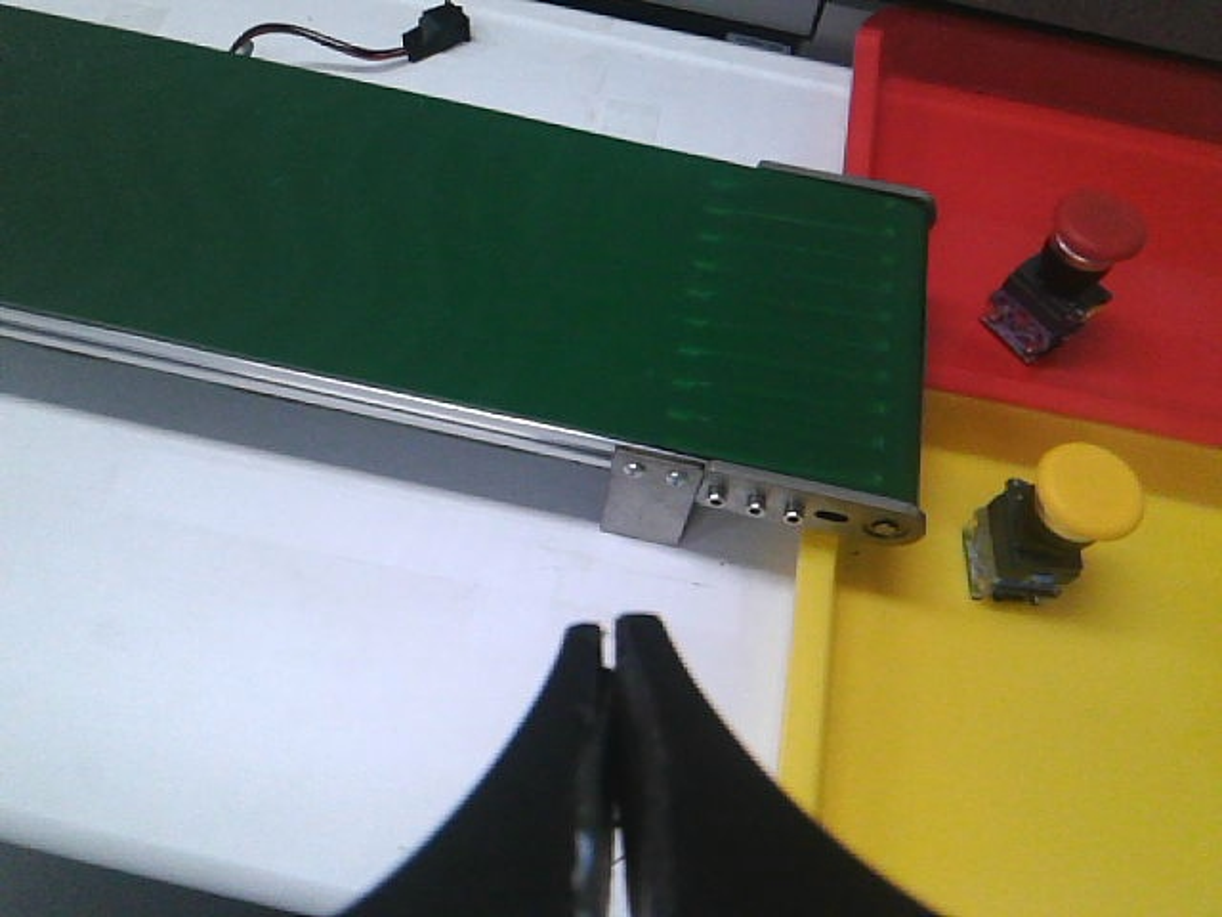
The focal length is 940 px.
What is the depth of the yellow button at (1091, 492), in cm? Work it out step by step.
True span ≈ 3.7 cm
Endpoints: (1037, 492), (1142, 492)
Span in pixels = 1142 - 1037 = 105 px
Distance from the camera = focal length × true span / span in pixels = 940 × 3.7 / 105 = 33.1 cm
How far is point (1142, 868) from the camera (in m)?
0.342
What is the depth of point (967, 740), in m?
0.360
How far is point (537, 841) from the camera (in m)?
0.069
